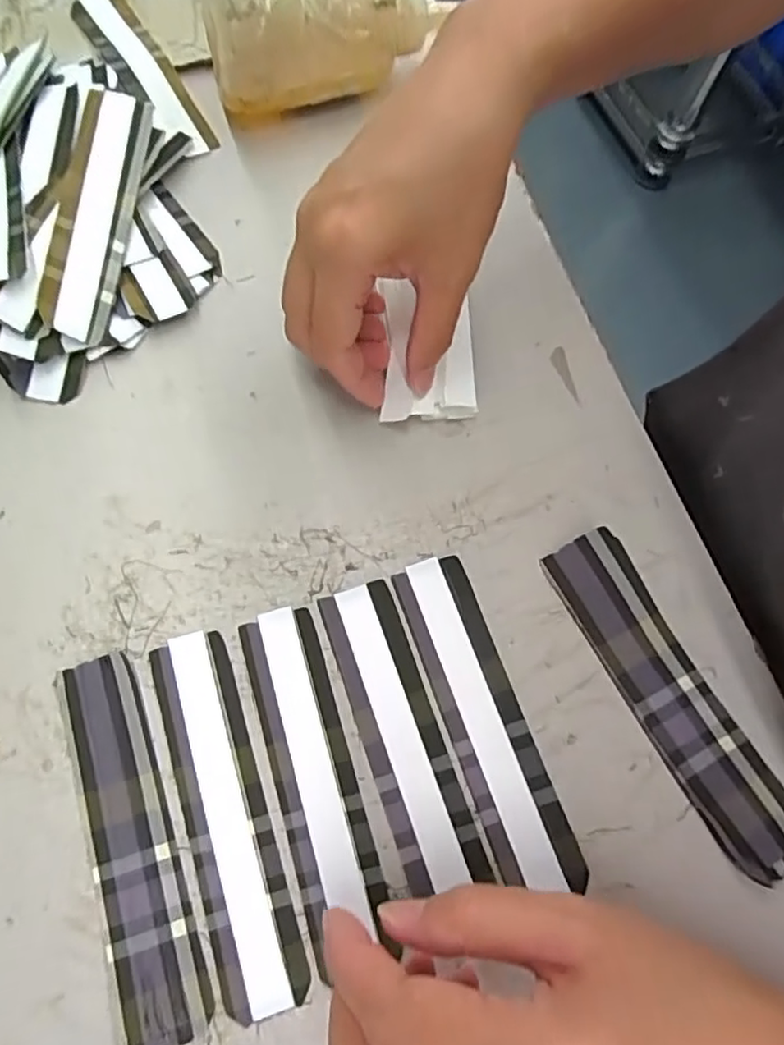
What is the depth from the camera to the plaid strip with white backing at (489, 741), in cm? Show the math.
Edge pixels: (421, 561), (557, 891)
Actual size across the line of sight ≈ 14.8 cm
Size in pixels = √((557 − 421)² + (891 − 561)²) = 357 px
Focal length ≈ 630 px
Depth = focal length × actual size / size in pixels = 630 × 14.8 / 357 = 26.1 cm
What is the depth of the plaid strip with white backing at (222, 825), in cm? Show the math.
Edge pixels: (180, 637), (275, 1014)
Actual size across the line of sight ≈ 15.3 cm
Size in pixels = √((275 − 180)² + (1014 − 637)²) = 389 px
Depth = focal length × actual size / size in pixels = 630 × 15.3 / 389 = 24.8 cm
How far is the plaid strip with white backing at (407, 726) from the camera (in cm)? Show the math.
Edge pixels: (348, 590), (447, 890)
Actual size across the line of sight ≈ 13.0 cm
Size in pixels = √((447 − 348)² + (890 − 590)²) = 316 px
Depth = focal length × actual size / size in pixels = 630 × 13.0 / 316 = 25.9 cm
